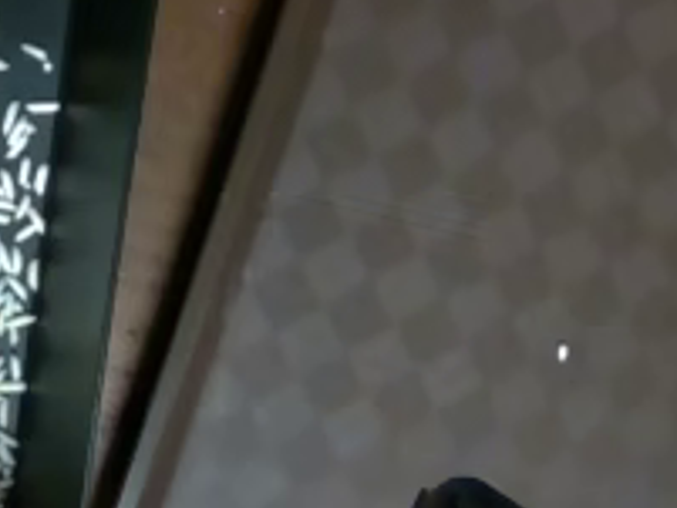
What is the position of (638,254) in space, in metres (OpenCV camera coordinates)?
(0.066, -0.001, 0.277)

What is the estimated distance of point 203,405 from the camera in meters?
0.250

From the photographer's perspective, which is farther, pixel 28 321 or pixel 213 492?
pixel 213 492

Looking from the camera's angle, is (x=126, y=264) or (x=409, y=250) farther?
(x=409, y=250)

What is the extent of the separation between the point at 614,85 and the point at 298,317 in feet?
0.288

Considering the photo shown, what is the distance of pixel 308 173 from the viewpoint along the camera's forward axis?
24.4cm

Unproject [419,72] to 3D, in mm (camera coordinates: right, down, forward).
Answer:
(16, -40, 246)

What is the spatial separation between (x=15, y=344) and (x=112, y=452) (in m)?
0.035

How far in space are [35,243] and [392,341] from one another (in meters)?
0.085

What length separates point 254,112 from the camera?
23.5cm

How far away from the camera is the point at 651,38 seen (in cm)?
26.3

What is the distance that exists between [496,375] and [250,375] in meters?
0.059

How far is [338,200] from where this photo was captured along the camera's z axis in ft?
0.814

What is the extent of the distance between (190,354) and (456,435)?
6.9 cm

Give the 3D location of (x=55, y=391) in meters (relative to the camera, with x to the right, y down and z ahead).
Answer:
(-0.060, 0.030, 0.231)

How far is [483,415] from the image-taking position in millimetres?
275

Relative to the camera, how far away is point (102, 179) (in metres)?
0.215

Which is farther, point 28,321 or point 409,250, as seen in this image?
point 409,250

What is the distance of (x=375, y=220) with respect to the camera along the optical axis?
0.252 metres

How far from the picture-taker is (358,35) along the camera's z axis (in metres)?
0.239

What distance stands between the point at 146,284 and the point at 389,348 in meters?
0.058
